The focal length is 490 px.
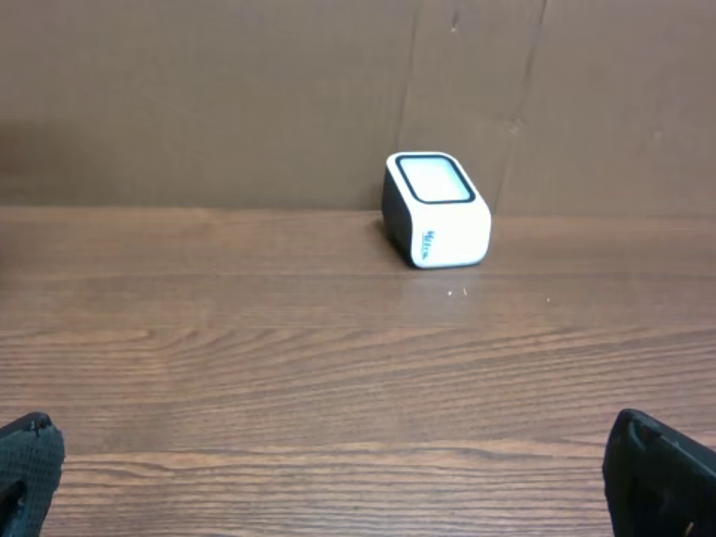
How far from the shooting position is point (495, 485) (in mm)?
293

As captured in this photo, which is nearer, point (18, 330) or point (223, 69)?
point (18, 330)

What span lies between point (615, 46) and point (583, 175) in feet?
0.511

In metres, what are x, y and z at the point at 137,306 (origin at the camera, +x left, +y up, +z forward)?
(0.191, -0.033, 0.404)

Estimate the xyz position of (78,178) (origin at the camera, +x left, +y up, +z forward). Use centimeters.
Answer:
(34.3, 11.1, 56.3)

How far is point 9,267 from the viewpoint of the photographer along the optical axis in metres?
0.437

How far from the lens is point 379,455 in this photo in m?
0.301

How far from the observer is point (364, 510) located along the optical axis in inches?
10.55

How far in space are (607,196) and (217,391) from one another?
594 mm

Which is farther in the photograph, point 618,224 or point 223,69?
point 618,224

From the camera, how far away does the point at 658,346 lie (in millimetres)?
435

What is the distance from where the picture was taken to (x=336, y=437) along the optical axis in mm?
308

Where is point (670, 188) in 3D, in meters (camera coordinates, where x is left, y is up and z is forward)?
(-0.425, 0.109, 0.700)

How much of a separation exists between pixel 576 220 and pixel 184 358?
21.40 inches

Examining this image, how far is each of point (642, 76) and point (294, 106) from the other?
420 millimetres

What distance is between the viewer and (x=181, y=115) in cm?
54.8

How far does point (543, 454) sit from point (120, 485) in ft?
0.845

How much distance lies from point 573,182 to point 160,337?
56.0 centimetres

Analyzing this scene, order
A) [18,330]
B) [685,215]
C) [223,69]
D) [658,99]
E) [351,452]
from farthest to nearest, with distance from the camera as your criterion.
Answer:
[685,215]
[658,99]
[223,69]
[18,330]
[351,452]

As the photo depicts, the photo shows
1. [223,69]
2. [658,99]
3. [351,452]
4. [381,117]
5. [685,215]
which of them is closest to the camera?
[351,452]

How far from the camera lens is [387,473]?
0.290m

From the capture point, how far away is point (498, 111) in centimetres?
60.4

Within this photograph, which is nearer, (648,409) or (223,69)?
(648,409)
